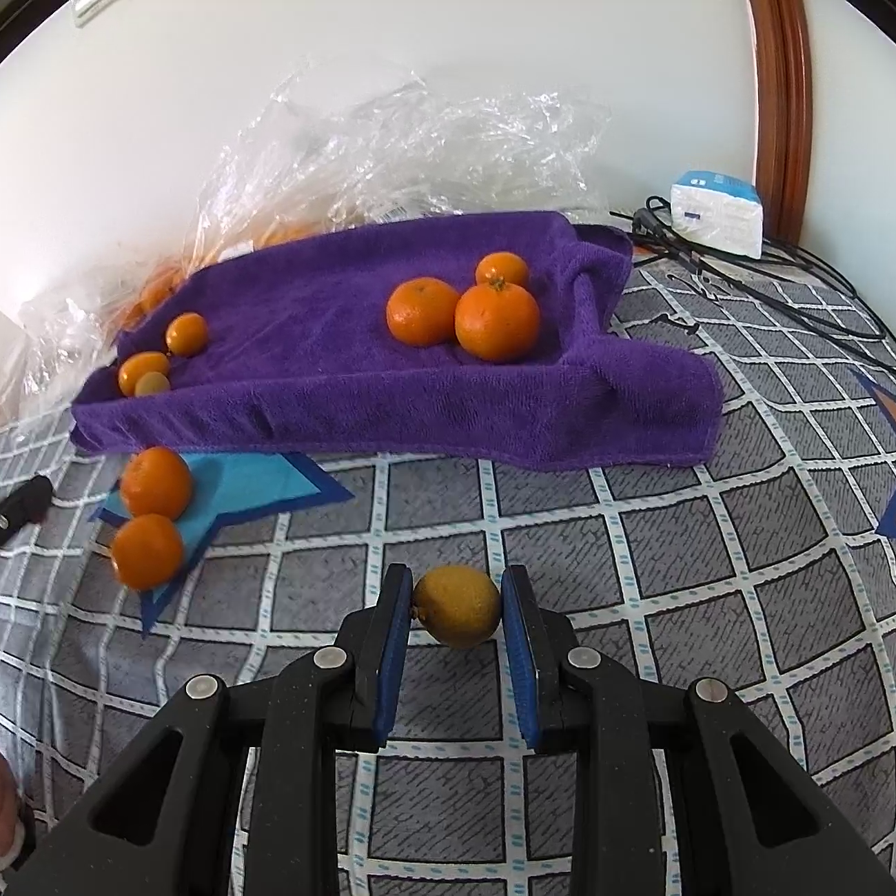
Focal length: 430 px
Judging by the image, which way, down or up, should the purple towel at pixel (300, 365) go to reach the brownish-green round fruit at pixel (457, 602)?
Answer: Down
Determine whether the blue-white tissue pack must move left or right to become horizontally centred in the image.
Answer: Left
Does the width of the brownish-green round fruit at pixel (457, 602) exceed 5 centimetres?
Answer: Nope
With respect to the brownish-green round fruit at pixel (457, 602), where is the blue-white tissue pack in depth from the camera: closer or farther?
Answer: Farther
Taking the brownish-green round fruit at pixel (457, 602) as the fixed target, in which direction, right or left, must the blue-white tissue pack travel within the frame?
Answer: Left
Across the image, toward the purple towel at pixel (300, 365), which way does the blue-white tissue pack need to go? Left or right?
Answer: Left
Along the camera's depth axis, is the purple towel at pixel (300, 365) farther or closer than the brownish-green round fruit at pixel (457, 602)?
Answer: Farther
